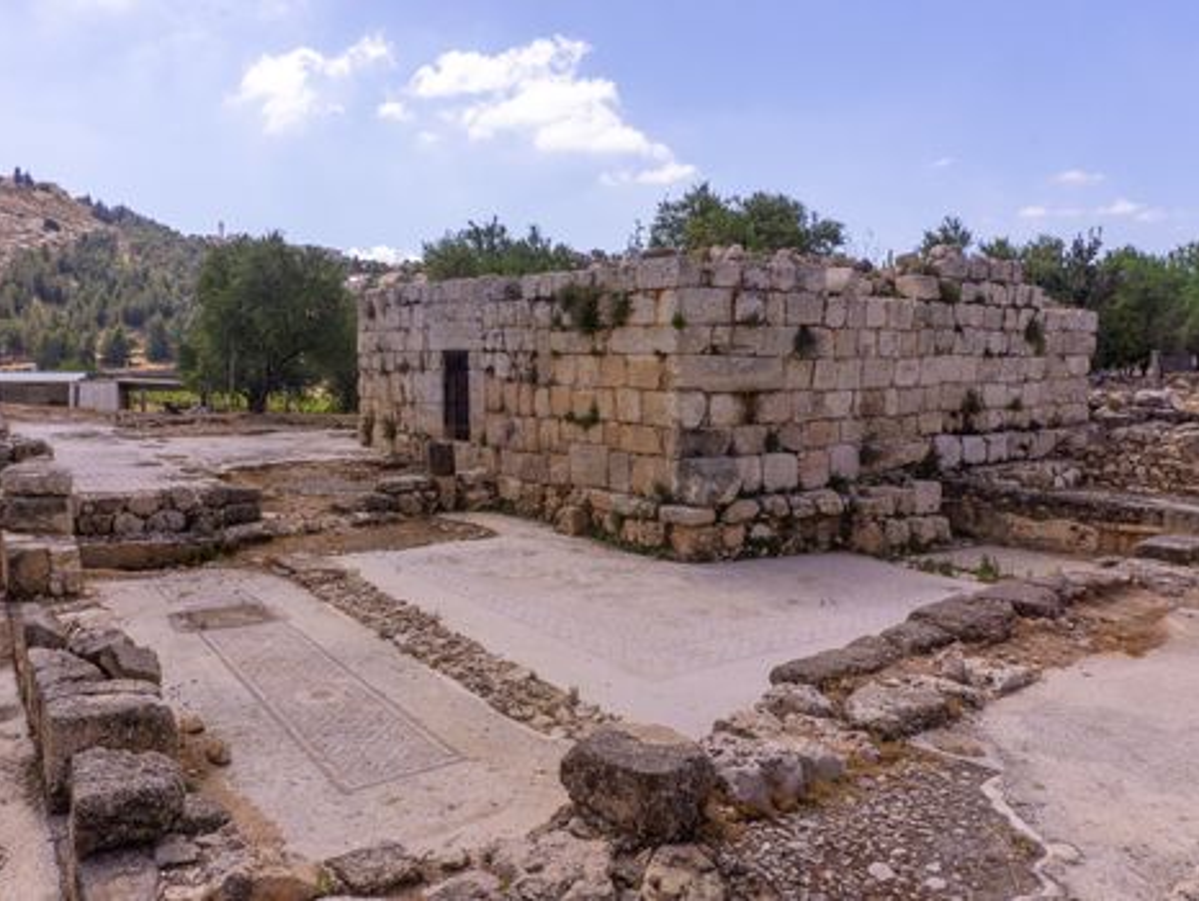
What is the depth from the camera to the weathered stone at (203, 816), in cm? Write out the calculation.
Edge pixels: (180, 817), (230, 817)
Physical size across the line of sight ≈ 21.6 cm
Size in the image = 230 - 180 = 50 px
Focal length ≈ 1010 px
Depth = focal length * physical size / size in the image = 1010 * 21.6 / 50 = 436.3 cm
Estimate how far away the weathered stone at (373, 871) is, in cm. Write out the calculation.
Edge pixels: (332, 881), (421, 859)
Physical size across the line of sight ≈ 36.0 cm
Size in the image = sqrt((421 - 332)^2 + (881 - 859)^2) = 92 px
Depth = focal length * physical size / size in the image = 1010 * 36.0 / 92 = 395.2 cm
